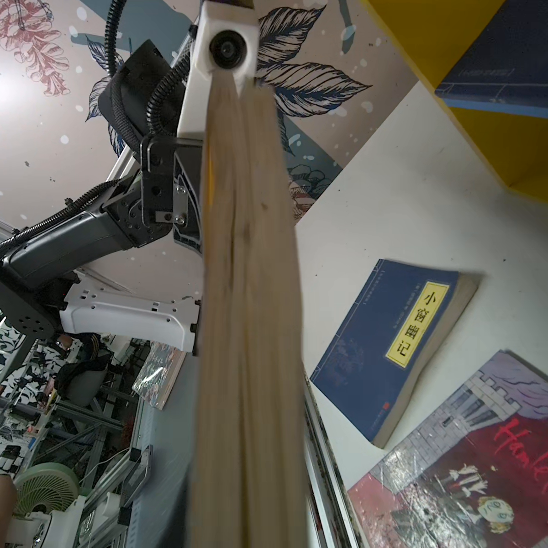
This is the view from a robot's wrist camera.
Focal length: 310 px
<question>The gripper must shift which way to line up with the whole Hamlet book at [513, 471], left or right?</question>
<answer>right</answer>
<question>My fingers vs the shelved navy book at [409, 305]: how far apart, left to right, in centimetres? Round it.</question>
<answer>right: 21</answer>
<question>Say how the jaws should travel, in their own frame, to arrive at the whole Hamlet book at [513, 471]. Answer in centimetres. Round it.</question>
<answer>right: 21, down: 14, forward: 8</answer>
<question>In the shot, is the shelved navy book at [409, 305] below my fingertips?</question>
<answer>no</answer>
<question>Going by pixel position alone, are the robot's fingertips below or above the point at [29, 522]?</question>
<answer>above</answer>
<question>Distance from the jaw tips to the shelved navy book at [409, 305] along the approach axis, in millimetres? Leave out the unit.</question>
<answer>231</answer>
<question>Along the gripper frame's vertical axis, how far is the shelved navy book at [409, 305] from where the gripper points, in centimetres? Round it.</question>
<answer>down: 10</answer>
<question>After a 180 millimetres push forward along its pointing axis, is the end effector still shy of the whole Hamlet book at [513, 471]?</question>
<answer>no</answer>
